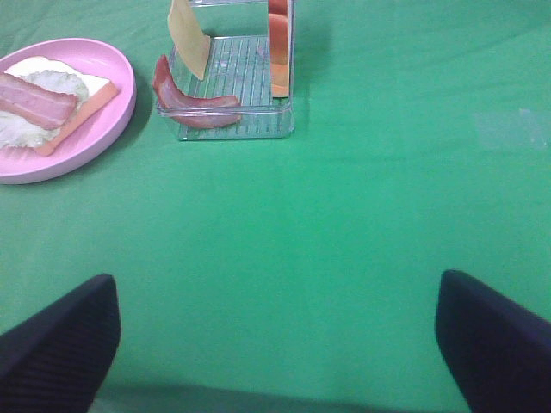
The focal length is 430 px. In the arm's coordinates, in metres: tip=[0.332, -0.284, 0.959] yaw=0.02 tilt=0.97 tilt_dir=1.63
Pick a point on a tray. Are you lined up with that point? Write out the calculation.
Tray: at (232, 125)
Where the gripper would land, going straight down: below the picture
Error right in the picture ≈ -0.048 m
Error up in the picture ≈ 0.261 m
Picture right, in the arm's axes = (cos(yaw), sin(yaw)) = (cos(0.02), sin(0.02)) = (1.000, 0.020)
Picture up, in the arm's axes = (-sin(yaw), cos(yaw)) = (-0.020, 1.000)
Move = error right · picture right + error up · picture up = -0.048 · (1.000, 0.020) + 0.261 · (-0.020, 1.000) = (-0.053, 0.260) m
New position = tip + move = (0.332, -0.284) + (-0.053, 0.260) = (0.279, -0.024) m
Length of the move = √((-0.053)² + 0.260²) = 0.265 m
Lined up (within 0.02 m)? 0.265 ≥ 0.02, so no
